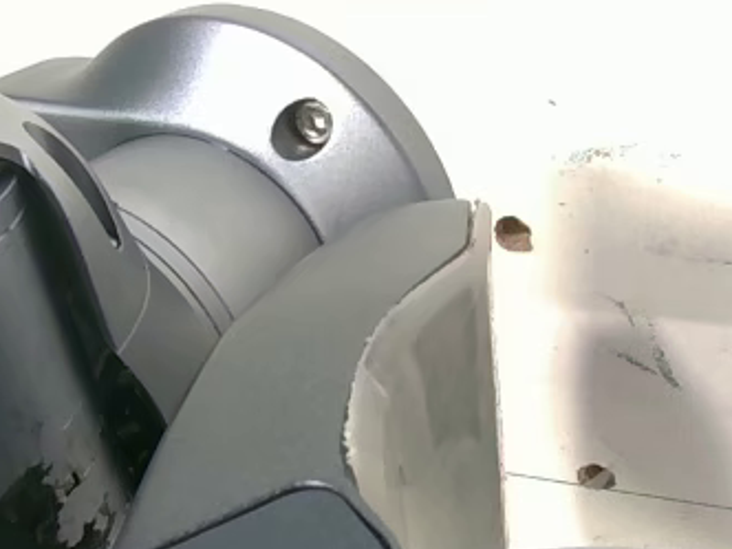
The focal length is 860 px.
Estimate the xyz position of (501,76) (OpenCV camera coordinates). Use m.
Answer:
(0.028, -0.041, 0.176)

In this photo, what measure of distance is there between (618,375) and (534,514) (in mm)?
58

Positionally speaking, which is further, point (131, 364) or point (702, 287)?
point (702, 287)

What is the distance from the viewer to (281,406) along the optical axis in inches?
3.28

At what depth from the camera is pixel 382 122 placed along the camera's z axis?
0.187m

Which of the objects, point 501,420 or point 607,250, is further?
point 501,420

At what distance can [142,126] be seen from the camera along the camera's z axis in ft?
0.643

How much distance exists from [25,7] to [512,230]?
0.135 m

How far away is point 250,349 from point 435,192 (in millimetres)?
106

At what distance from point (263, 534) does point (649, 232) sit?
0.424 feet

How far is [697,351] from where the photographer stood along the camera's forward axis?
186 millimetres

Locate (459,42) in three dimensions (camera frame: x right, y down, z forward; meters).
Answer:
(0.020, -0.048, 0.177)

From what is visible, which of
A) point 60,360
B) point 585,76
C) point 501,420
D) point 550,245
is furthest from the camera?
point 501,420

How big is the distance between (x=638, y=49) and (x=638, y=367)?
0.246 ft

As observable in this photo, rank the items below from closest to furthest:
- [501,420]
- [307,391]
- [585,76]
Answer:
[307,391] < [585,76] < [501,420]

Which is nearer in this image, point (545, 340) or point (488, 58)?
point (488, 58)

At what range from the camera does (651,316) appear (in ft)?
0.613

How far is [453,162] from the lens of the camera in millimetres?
191

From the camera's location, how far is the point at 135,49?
0.200 m

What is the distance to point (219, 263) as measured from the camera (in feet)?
0.560

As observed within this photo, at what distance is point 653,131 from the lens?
0.166 metres

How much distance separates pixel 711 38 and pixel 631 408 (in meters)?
0.091

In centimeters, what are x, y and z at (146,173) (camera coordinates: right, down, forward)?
(-4.3, -2.0, 18.0)
